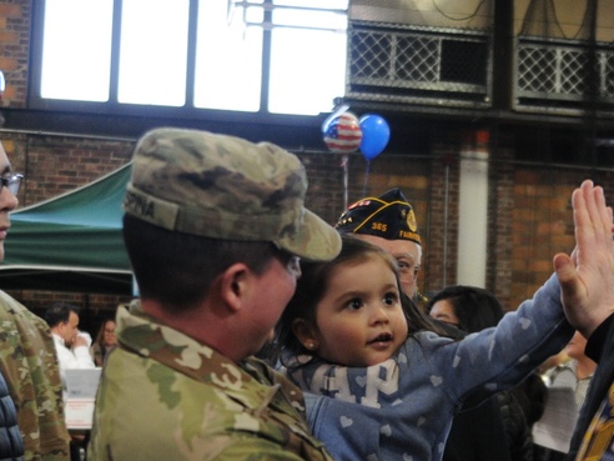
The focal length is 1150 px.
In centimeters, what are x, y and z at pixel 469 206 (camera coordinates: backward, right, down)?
(-1215, 173, -25)

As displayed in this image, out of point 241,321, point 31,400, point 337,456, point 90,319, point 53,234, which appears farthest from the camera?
point 90,319

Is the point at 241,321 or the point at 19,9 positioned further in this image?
the point at 19,9

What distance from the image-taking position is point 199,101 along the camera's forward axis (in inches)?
480

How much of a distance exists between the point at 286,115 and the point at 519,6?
2687 mm

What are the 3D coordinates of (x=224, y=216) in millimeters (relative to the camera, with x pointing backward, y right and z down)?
(-1685, -120, -20)

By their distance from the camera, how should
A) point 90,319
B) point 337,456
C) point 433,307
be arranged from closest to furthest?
point 337,456
point 433,307
point 90,319

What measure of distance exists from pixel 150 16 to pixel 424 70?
294cm

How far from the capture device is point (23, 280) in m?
10.3

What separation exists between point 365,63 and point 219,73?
160 cm

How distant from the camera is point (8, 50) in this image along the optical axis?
38.9 ft

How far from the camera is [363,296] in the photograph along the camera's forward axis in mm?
2528

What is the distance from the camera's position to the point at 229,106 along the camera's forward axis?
12209mm

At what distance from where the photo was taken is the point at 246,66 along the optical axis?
40.4 feet

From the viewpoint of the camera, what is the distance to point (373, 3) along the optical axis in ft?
38.6

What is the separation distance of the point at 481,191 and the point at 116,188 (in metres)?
4.13

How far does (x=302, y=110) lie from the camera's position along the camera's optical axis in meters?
12.3

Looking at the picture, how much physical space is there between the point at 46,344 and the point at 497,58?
9.30 metres

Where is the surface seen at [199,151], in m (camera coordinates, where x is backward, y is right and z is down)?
(-1.69, -0.16, -0.11)

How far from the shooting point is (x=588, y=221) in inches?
80.8

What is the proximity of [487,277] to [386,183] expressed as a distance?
1.47 m

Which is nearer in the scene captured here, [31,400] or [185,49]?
[31,400]

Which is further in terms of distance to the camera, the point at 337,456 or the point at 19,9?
the point at 19,9
